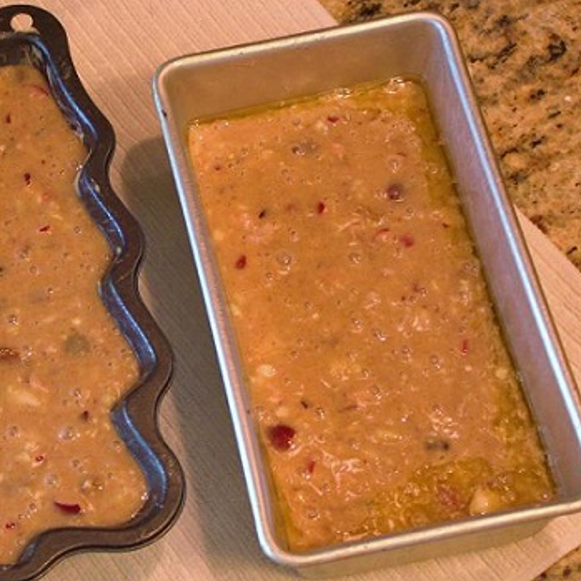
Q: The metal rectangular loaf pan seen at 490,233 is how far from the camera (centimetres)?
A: 74.0 centimetres
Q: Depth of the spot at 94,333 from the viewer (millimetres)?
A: 751 millimetres
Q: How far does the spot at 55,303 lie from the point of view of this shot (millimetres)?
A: 759 millimetres
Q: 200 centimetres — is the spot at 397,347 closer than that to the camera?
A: yes
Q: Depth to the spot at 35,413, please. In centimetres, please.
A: 74.1 centimetres
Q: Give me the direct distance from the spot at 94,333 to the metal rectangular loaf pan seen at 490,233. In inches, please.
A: 6.4 inches
